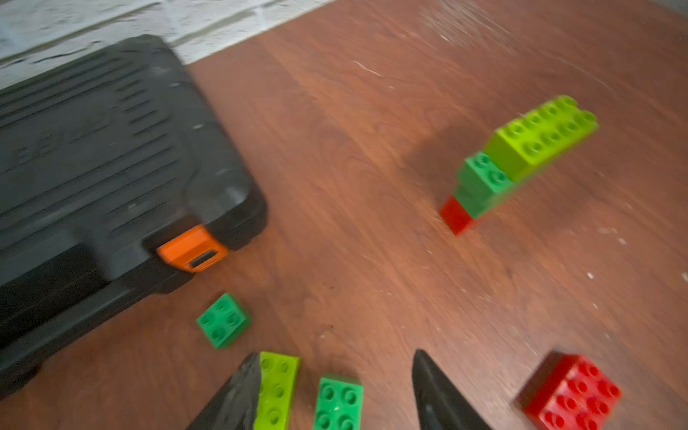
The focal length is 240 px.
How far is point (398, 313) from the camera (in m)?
0.232
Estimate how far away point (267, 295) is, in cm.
24.2
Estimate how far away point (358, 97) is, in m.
0.349
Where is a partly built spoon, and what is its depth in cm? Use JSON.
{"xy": [521, 156], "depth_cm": 16.2}
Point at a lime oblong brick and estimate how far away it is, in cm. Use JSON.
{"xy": [277, 391], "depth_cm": 19.3}
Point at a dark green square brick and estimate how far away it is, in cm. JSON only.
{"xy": [338, 402], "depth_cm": 17.3}
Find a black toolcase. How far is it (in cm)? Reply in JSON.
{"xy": [111, 167], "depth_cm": 21.7}
